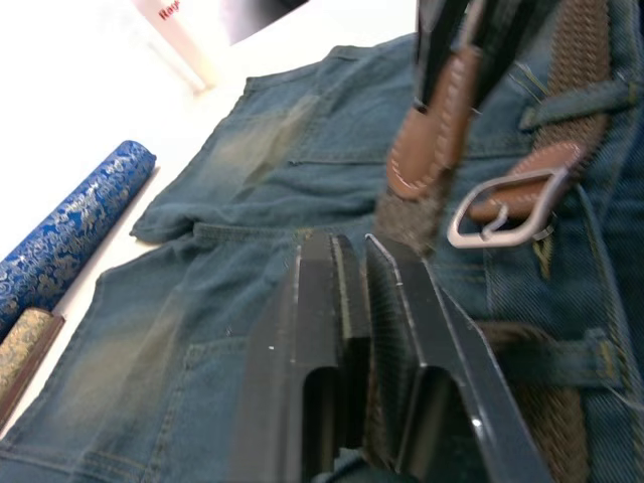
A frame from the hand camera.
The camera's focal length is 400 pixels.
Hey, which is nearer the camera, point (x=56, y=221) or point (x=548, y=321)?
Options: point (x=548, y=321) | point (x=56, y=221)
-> point (x=548, y=321)
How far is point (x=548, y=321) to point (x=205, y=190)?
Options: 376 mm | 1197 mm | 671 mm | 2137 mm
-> 376 mm
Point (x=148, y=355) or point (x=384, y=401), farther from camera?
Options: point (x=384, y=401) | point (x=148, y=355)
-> point (x=148, y=355)
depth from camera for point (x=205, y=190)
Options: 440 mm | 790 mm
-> 440 mm
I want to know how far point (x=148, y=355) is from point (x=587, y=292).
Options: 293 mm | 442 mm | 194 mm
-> 293 mm
